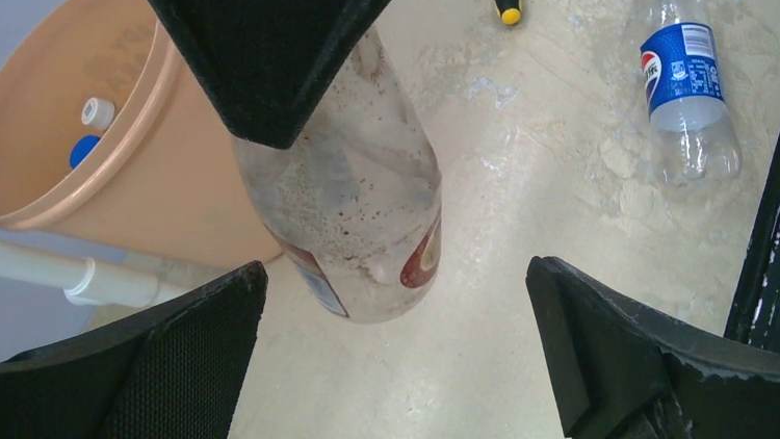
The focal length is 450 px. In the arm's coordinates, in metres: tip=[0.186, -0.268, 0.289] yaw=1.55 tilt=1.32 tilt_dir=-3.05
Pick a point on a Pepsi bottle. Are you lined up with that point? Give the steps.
Pepsi bottle: pixel (684, 65)
Spot straight below the gripper: (405, 266)
Offset right in the image: about 0.143 m
Offset up in the image: about 0.207 m
Image right, in the arm's axes = (cos(yaw), sin(yaw)) = (cos(1.55), sin(1.55)) = (0.021, 1.000)
Image up, in the arm's axes = (-sin(yaw), cos(yaw)) = (-1.000, 0.021)
Move = offset right * image right + offset up * image up = 0.143 * (0.021, 1.000) + 0.207 * (-1.000, 0.021) = (-0.204, 0.147) m
New position = tip + move = (0.186, -0.268) + (-0.204, 0.147) = (-0.018, -0.121) m
Length of the move = sqrt((-0.204)^2 + 0.147^2) = 0.251 m
Lined up (within 0.02 m)? 0.251 >= 0.02, so no
